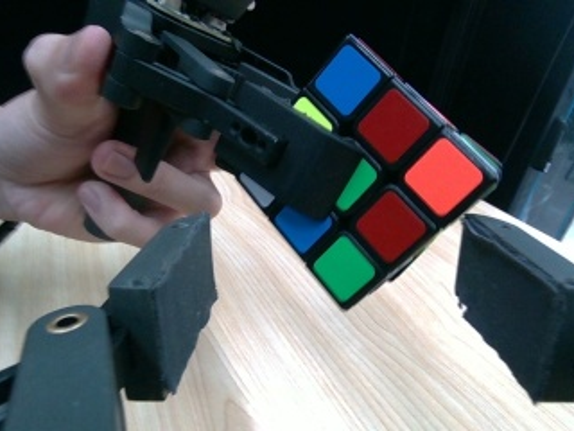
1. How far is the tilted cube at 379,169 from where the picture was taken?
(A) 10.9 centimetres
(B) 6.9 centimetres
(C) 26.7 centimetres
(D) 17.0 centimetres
(A) 10.9 centimetres
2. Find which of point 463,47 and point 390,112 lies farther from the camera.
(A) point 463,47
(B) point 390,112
(A) point 463,47
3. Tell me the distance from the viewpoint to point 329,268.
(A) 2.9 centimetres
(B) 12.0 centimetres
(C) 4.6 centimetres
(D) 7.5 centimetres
(B) 12.0 centimetres
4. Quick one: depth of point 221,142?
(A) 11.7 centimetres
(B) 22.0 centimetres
(A) 11.7 centimetres
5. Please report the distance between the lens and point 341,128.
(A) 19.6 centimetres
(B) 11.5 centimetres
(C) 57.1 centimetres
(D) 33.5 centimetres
(B) 11.5 centimetres
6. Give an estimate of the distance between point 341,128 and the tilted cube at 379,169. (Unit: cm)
1.7 centimetres
